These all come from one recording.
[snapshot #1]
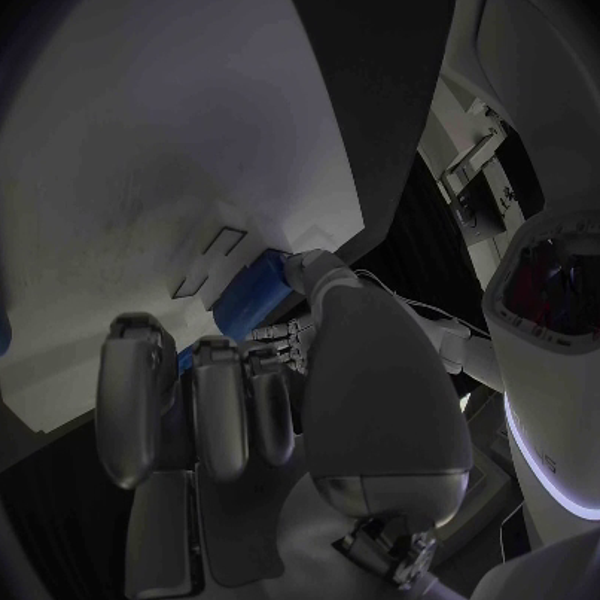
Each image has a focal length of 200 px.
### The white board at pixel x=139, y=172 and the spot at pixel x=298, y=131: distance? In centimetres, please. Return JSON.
{"value_cm": 6.9}

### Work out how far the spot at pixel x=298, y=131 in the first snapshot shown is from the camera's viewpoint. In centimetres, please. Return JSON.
{"value_cm": 8.4}

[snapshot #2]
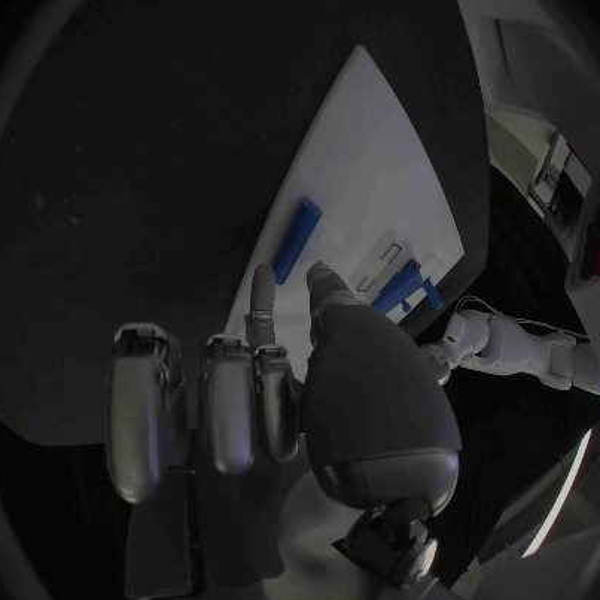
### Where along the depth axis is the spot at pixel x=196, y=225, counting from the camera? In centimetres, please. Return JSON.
{"value_cm": 10.6}

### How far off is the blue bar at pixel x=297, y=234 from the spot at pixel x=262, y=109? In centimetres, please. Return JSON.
{"value_cm": 6.1}

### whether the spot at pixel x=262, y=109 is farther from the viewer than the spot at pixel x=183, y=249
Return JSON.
{"value": false}

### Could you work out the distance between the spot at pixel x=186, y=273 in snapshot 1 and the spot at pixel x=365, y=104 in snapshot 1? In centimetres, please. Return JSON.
{"value_cm": 12.4}

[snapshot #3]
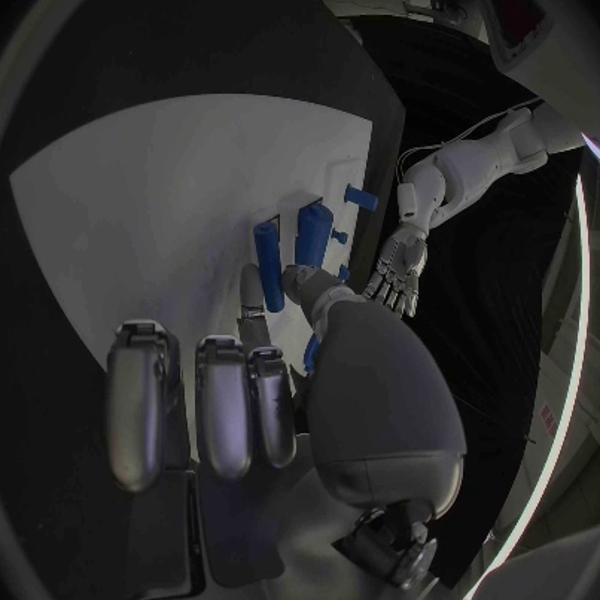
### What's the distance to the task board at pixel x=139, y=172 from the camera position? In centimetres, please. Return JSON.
{"value_cm": 6.5}

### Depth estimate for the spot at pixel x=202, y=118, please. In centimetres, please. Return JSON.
{"value_cm": 8.1}

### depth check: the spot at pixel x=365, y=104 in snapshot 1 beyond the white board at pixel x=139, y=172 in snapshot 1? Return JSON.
{"value": true}

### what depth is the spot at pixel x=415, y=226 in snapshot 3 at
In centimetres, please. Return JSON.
{"value_cm": 36.2}

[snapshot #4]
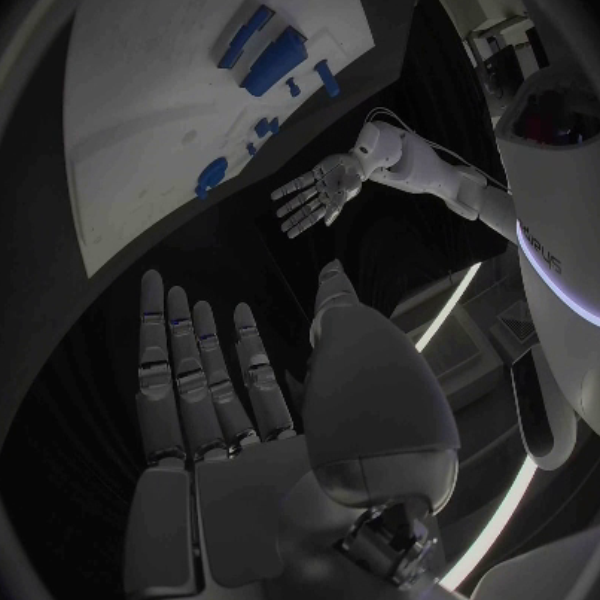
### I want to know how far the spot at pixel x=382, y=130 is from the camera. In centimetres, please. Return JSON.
{"value_cm": 36.9}

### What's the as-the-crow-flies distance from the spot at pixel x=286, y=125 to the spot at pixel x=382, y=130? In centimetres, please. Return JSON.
{"value_cm": 21.8}

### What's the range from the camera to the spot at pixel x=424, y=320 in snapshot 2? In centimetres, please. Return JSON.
{"value_cm": 55.7}

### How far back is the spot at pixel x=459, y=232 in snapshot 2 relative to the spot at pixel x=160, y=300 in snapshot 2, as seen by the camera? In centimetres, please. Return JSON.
{"value_cm": 12.8}

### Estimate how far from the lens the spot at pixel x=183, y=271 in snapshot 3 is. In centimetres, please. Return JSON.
{"value_cm": 10.3}

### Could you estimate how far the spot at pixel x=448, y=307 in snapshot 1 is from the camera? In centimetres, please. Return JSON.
{"value_cm": 110.8}

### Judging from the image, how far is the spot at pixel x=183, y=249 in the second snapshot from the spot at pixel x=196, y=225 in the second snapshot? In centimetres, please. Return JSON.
{"value_cm": 1.6}

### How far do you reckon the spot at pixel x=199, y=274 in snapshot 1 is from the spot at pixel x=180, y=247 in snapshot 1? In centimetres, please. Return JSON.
{"value_cm": 1.8}

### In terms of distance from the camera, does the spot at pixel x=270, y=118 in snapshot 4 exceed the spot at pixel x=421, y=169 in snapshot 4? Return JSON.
{"value": false}

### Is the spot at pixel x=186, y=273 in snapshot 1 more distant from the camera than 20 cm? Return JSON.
{"value": false}

